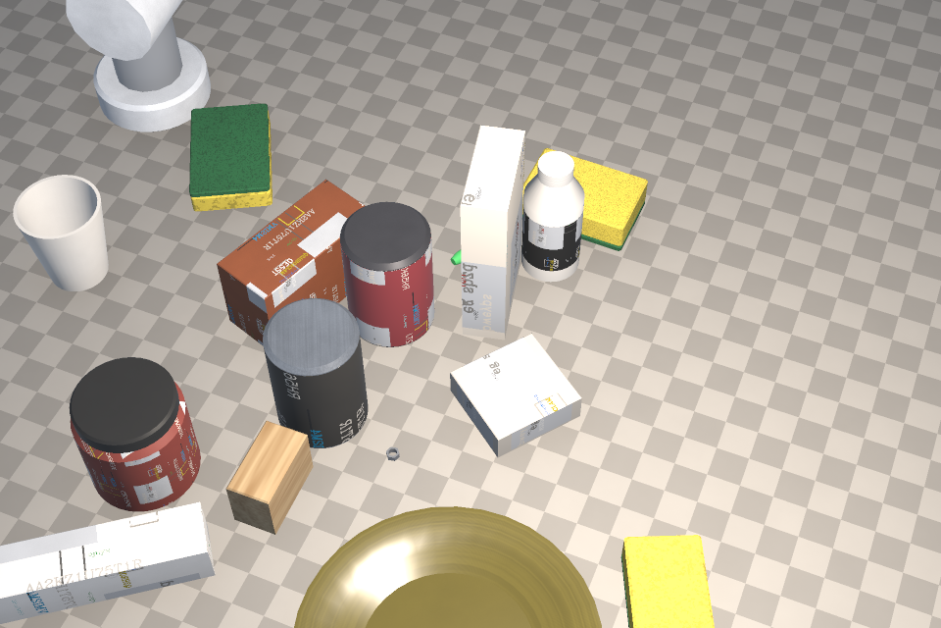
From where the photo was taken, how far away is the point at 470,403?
1.122m

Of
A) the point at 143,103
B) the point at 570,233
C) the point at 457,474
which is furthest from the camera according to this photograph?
the point at 143,103

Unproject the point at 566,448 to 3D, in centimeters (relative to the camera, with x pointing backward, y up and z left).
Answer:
(-112.1, -10.9, -7.7)

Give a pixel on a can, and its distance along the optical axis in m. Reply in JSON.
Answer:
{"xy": [388, 273], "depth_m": 1.102}

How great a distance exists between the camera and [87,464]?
3.447 ft

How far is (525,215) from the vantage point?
1.182 m

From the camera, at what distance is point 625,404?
3.763 feet

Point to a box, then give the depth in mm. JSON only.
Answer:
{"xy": [288, 260], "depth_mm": 1143}

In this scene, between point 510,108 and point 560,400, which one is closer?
point 560,400

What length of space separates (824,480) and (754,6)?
577mm

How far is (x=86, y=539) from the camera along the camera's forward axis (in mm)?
1029

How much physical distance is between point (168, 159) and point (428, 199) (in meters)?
0.256

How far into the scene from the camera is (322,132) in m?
1.344

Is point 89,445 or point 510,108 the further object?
point 510,108

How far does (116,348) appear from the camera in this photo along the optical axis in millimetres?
1185

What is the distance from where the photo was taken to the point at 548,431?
3.703 feet

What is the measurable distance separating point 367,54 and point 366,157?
0.479ft

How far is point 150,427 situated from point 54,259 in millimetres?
239

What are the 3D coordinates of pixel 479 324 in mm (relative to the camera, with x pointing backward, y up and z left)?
(-1176, -9, -8)
